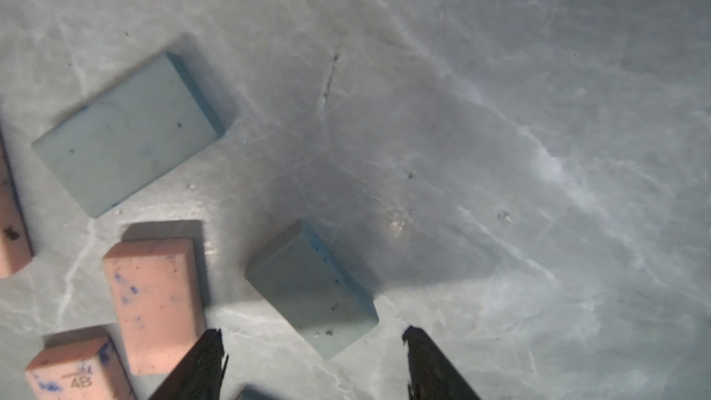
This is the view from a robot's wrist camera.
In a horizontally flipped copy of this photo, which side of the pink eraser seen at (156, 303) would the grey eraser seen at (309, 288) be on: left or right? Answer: Left
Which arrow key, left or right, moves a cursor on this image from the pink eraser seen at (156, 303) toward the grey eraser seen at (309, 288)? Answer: Right
